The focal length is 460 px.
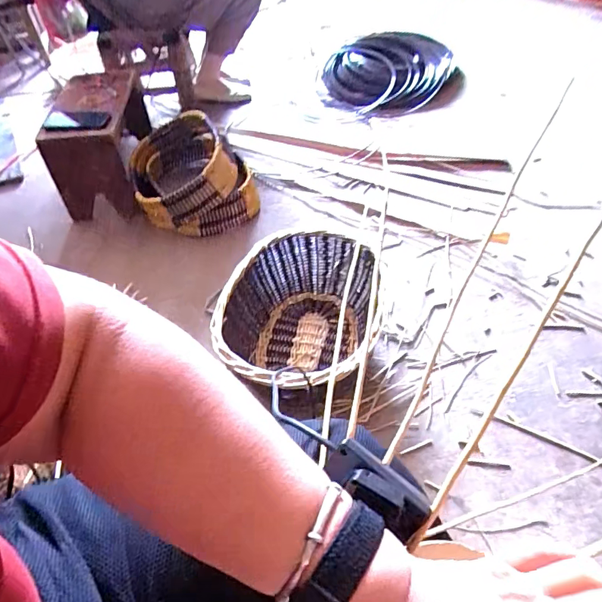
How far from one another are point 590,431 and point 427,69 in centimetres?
159.2

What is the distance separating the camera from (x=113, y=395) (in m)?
0.234

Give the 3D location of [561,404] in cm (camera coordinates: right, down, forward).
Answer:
(52.4, 20.9, 92.4)

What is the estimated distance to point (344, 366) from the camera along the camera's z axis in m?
0.773

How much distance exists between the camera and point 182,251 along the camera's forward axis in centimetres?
148.0

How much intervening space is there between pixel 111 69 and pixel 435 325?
1.322m

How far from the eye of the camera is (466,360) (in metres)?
0.996

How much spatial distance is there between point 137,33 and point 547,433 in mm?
1972

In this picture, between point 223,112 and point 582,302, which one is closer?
point 582,302

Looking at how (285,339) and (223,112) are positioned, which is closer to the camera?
(285,339)

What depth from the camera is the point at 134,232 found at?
147.7cm

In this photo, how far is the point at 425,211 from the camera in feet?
4.698

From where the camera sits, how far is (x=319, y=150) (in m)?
1.566

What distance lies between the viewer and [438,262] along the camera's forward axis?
1.214m

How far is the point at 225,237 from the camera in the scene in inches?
54.70

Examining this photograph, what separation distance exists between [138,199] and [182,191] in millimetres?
164

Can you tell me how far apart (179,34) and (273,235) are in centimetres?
120.7

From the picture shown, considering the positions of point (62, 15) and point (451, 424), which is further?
point (62, 15)

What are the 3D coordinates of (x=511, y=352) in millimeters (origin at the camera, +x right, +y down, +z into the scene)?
(461, 113, 1007)

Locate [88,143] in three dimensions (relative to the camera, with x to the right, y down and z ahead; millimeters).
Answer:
(-593, -441, 1281)

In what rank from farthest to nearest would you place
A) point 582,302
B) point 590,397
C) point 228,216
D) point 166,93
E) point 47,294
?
point 166,93 > point 228,216 > point 582,302 > point 590,397 > point 47,294

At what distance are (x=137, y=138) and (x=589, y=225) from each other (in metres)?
1.522

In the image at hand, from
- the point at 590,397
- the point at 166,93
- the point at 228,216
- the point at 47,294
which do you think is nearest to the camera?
the point at 47,294
